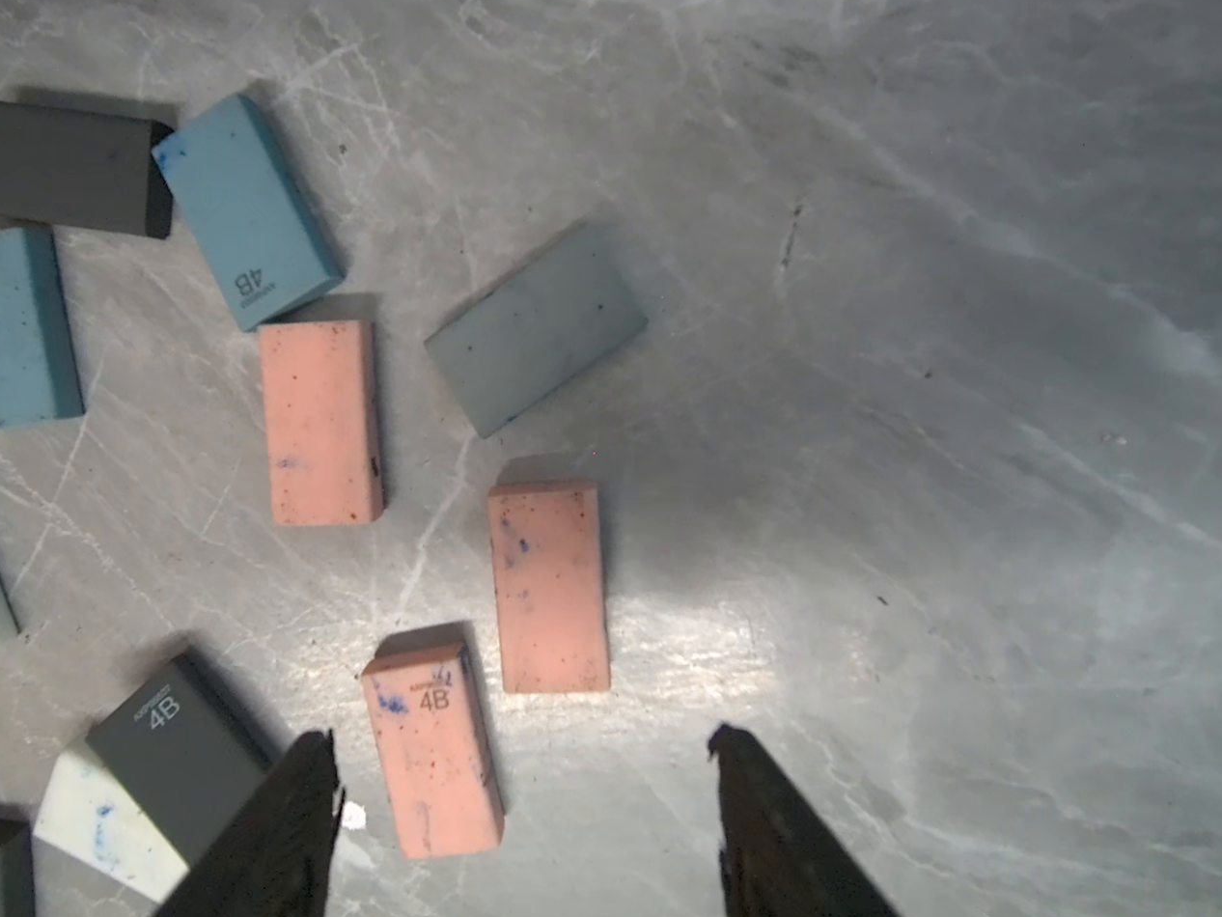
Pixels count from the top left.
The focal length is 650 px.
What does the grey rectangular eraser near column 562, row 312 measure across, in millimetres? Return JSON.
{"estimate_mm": 25}
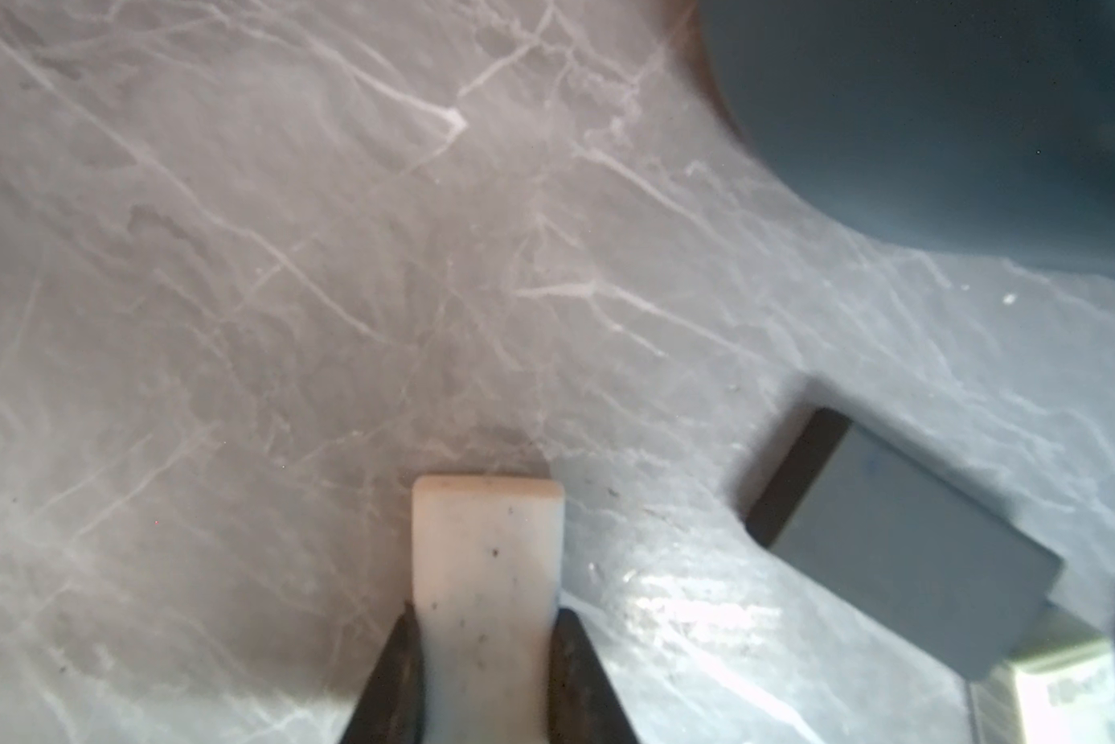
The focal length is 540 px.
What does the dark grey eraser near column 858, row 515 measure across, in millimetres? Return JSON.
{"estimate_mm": 24}
